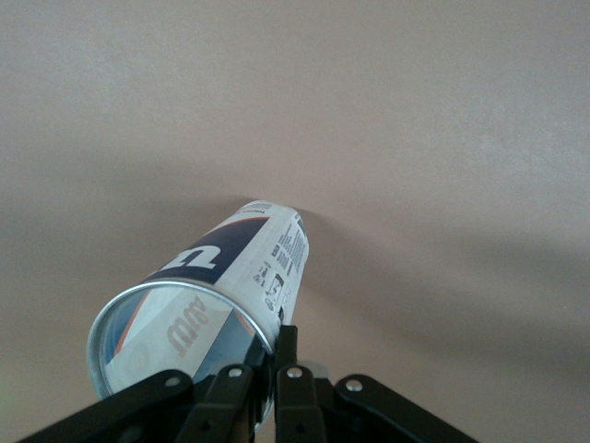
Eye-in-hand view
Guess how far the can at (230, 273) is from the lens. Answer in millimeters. 153
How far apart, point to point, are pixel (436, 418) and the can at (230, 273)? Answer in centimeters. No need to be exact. 9
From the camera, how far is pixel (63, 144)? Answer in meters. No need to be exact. 0.35
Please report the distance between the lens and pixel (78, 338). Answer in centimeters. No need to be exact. 39
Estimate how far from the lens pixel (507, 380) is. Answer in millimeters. 367
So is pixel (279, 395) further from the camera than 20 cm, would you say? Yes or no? No
